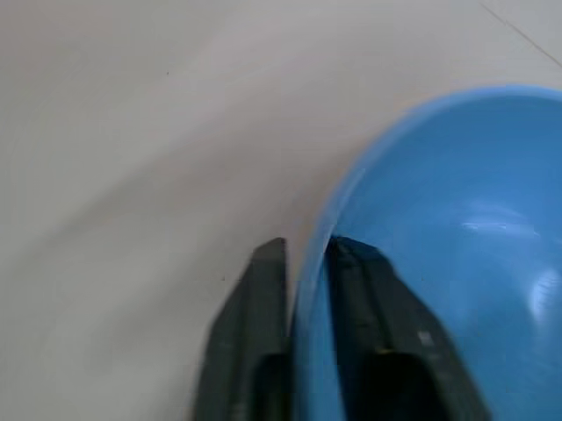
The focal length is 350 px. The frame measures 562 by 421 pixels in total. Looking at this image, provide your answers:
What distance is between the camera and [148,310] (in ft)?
0.359

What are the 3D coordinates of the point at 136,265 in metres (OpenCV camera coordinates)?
(-0.046, 0.018, 0.115)

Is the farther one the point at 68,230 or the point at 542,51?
the point at 542,51

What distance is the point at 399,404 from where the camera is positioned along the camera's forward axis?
0.211 ft

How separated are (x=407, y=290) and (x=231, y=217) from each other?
2.84 inches

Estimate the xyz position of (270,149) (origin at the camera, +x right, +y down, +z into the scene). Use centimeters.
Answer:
(-0.3, -2.4, 13.8)

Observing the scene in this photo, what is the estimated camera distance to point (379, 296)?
6.7 cm

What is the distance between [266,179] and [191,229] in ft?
0.111

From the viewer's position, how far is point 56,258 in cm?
11.1

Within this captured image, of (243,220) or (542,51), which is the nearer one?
(243,220)

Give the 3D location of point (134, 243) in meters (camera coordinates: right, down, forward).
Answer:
(-0.048, 0.011, 0.117)

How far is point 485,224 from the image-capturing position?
4.76 inches

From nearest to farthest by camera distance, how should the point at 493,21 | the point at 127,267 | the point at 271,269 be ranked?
1. the point at 271,269
2. the point at 127,267
3. the point at 493,21

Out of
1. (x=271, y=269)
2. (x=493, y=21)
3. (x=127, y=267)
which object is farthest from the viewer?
(x=493, y=21)

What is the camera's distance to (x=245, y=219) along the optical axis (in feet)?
0.414

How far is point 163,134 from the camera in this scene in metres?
0.131

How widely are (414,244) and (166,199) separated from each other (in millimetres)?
87

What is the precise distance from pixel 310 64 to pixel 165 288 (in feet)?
0.376

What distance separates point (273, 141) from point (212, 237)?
0.047 meters

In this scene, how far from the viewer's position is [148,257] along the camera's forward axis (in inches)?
4.56

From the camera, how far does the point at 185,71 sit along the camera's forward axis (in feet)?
0.463

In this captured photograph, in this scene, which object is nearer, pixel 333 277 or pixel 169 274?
pixel 333 277
